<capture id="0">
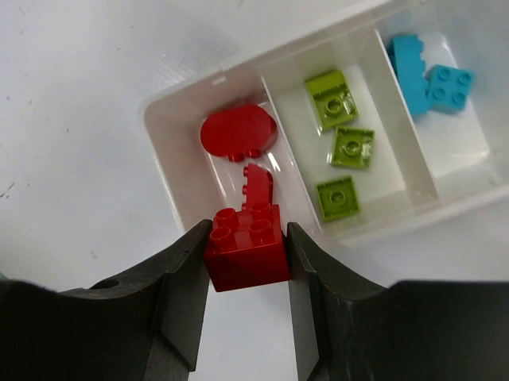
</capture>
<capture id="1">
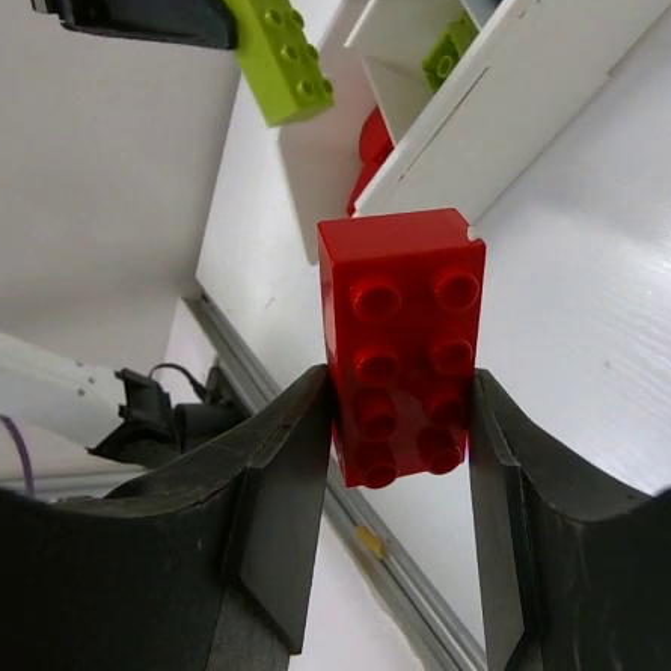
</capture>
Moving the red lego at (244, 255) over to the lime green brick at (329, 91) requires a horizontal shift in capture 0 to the right.
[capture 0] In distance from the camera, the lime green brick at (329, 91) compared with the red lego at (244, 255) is farther.
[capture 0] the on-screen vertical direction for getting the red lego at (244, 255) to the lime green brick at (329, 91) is up
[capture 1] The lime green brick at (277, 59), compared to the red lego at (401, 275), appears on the left side in the image.
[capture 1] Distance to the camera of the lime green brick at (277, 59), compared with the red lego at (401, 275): farther.
